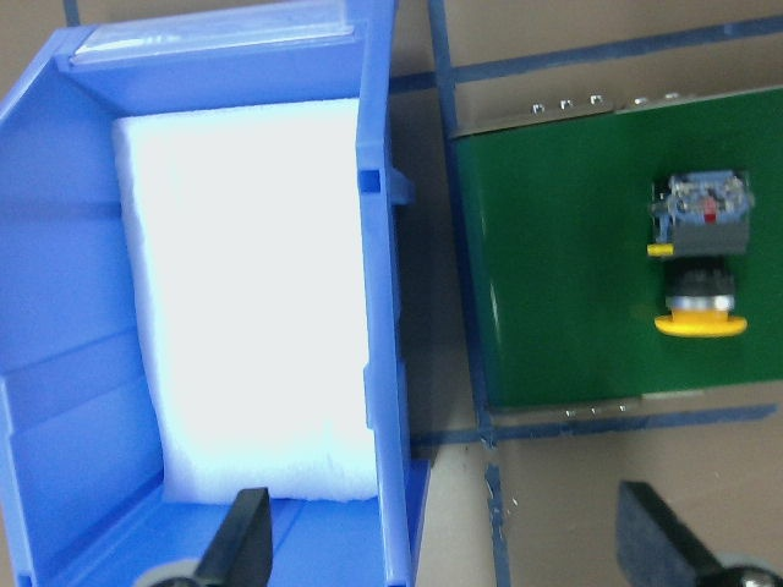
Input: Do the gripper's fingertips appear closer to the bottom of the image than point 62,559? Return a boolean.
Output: false
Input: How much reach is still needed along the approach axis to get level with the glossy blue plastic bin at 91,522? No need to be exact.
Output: 165 millimetres
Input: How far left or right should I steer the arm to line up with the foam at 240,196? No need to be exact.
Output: 114 millimetres to the left
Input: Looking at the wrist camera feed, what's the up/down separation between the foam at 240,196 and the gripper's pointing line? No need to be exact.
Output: 98 millimetres up
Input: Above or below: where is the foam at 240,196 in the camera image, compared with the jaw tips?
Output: above
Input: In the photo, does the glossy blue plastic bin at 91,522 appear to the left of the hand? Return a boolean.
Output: true
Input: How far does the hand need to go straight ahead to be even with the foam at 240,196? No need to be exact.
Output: 219 millimetres
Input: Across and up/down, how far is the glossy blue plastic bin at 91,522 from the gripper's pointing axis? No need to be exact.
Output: 194 millimetres to the left, then 97 millimetres down
